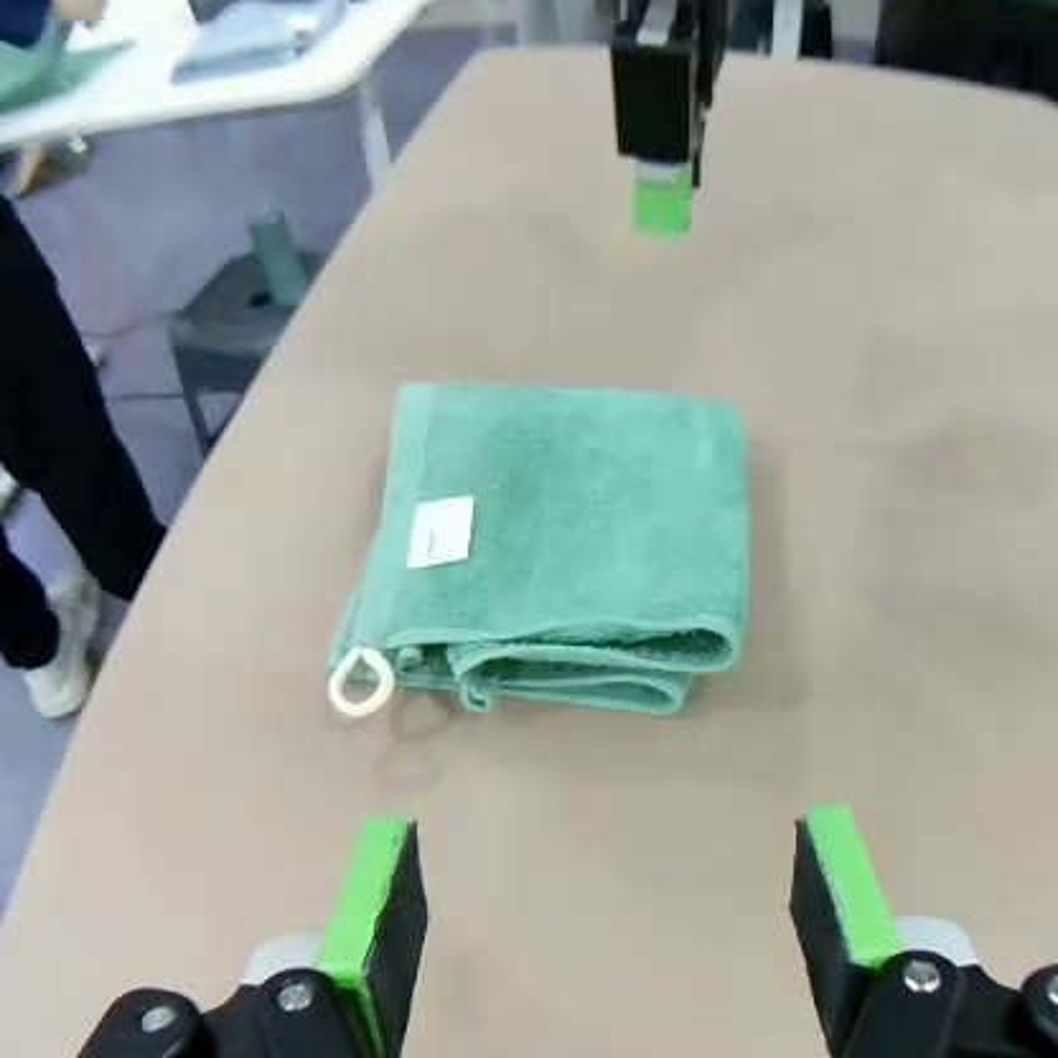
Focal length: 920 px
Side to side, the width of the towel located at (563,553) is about 17.6 cm.
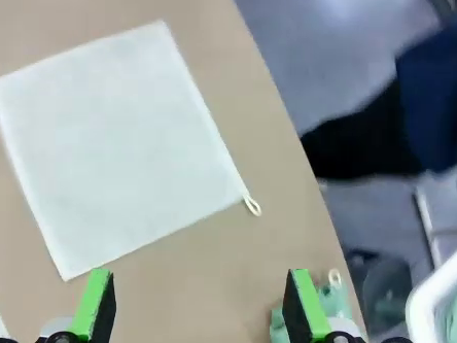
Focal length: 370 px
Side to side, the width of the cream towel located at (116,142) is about 34.1 cm.
